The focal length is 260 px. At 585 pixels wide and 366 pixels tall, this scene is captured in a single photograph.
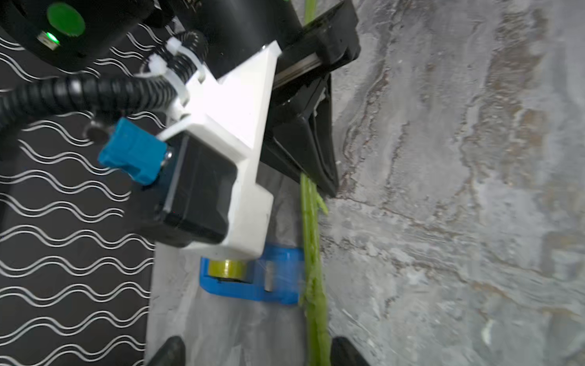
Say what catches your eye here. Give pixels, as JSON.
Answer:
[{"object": "stems", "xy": [315, 326]}]

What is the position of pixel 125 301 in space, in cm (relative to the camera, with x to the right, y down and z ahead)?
(-28.6, 18.9, 41.8)

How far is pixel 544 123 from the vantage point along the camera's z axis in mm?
187

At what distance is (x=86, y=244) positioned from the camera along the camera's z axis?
1.273ft

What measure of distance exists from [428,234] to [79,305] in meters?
0.480

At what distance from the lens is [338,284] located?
24.7 centimetres

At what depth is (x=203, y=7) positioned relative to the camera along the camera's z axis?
115 mm

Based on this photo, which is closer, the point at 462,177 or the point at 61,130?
the point at 462,177

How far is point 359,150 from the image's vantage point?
0.837 ft

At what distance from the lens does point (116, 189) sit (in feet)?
1.417

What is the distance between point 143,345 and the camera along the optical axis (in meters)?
0.430

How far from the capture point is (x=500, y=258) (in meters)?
0.189

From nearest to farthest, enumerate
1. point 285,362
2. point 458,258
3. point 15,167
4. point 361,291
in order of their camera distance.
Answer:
point 458,258, point 361,291, point 285,362, point 15,167

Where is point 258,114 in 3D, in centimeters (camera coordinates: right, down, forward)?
(-1.4, -2.6, 10.5)

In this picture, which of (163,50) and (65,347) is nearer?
(163,50)

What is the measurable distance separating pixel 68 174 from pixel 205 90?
432mm

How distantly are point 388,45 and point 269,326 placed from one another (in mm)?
286
